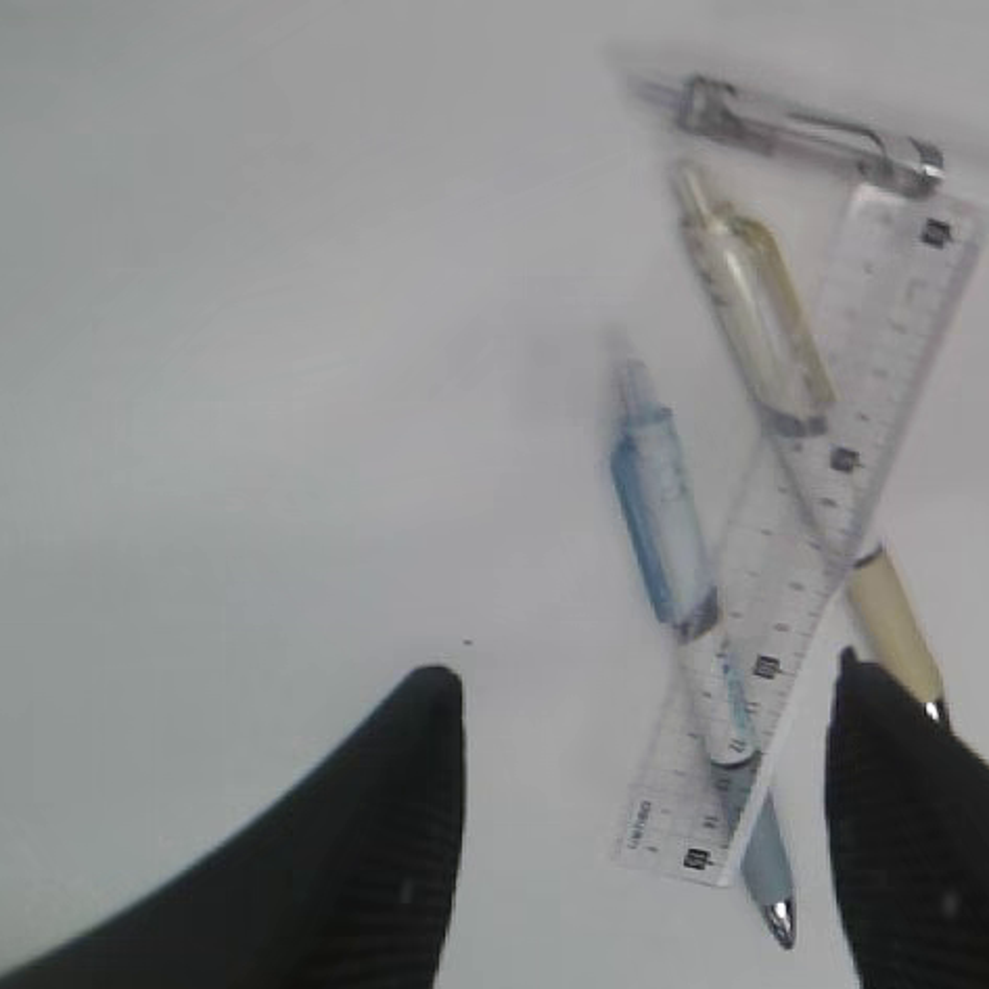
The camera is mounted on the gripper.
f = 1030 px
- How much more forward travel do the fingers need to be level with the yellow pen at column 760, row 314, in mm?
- 107 millimetres
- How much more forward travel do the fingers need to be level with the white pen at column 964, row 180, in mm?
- 116 millimetres
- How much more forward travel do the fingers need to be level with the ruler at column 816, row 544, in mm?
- 108 millimetres
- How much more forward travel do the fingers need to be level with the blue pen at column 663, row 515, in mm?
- 106 millimetres
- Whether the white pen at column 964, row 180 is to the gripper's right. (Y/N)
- Y
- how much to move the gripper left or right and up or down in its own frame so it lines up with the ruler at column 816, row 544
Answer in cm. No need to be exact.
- 4 centimetres right, 3 centimetres down
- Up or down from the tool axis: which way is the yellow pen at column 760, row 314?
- up
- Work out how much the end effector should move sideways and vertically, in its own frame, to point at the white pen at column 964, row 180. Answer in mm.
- 65 millimetres right, 52 millimetres up
